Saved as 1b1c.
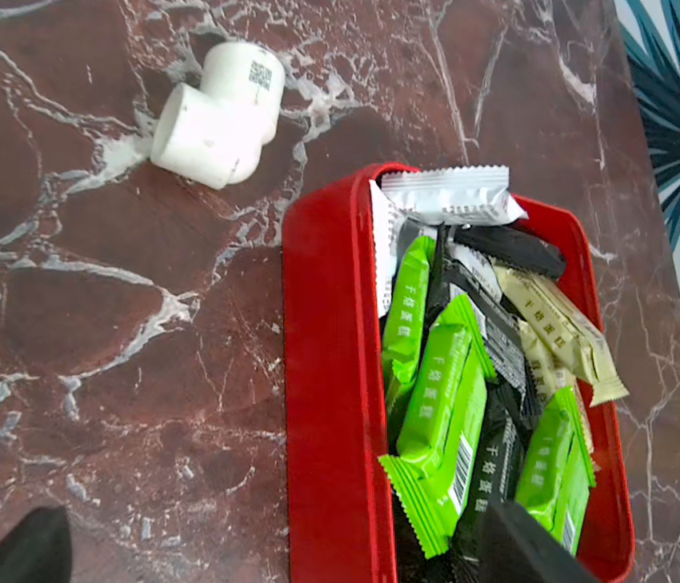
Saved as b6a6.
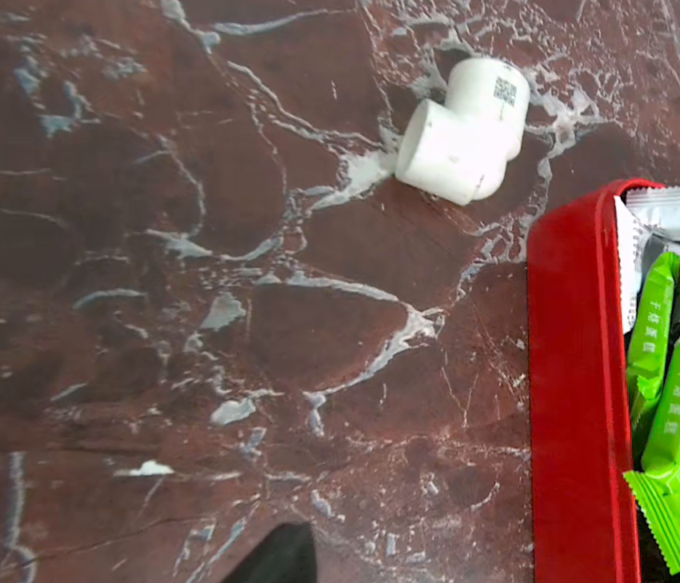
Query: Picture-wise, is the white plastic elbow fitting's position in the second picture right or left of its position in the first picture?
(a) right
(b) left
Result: a
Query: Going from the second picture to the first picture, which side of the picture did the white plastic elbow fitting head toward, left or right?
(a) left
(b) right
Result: a
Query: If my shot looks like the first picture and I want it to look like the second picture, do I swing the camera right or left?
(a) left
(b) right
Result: a
